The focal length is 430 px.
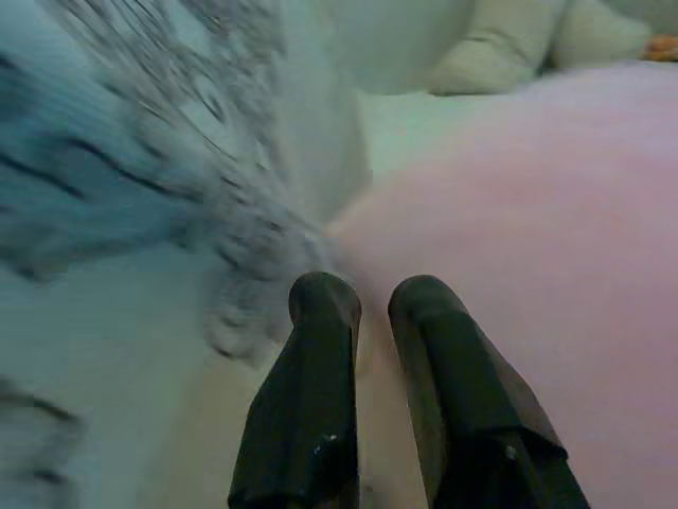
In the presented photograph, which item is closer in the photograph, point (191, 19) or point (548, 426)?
point (548, 426)

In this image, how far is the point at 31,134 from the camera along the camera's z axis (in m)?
0.08

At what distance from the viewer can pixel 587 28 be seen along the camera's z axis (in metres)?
0.91

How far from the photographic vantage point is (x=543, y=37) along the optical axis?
904mm

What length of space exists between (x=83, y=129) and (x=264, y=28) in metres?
0.21

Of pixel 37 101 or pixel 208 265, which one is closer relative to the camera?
pixel 37 101

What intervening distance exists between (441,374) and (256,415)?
0.094 feet

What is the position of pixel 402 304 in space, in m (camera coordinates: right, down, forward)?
(0.013, 0.011, 0.094)

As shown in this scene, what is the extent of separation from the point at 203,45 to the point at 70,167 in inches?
4.40

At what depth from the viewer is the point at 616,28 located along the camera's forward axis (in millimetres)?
920

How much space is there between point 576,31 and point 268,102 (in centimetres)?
93.7

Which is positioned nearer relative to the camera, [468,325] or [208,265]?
[468,325]

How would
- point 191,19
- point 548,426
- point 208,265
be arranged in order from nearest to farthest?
point 548,426
point 208,265
point 191,19

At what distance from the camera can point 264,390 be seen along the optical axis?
0.07m

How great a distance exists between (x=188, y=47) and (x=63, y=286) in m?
0.11

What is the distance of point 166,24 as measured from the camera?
0.15 m

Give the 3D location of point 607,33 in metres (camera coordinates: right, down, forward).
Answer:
(0.558, -0.470, 0.910)

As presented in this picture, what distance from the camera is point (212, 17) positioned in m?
0.20

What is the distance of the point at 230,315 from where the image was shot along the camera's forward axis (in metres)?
0.13

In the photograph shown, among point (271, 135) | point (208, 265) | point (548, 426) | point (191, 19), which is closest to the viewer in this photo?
point (548, 426)

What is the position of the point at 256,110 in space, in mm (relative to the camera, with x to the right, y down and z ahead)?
(-45, -75, 225)

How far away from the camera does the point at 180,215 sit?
4.40 inches
